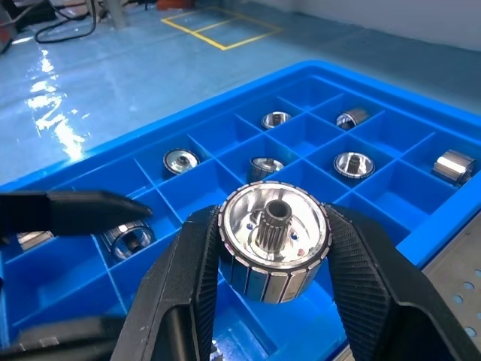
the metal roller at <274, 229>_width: 0.03 m.
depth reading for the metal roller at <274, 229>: 0.08 m.
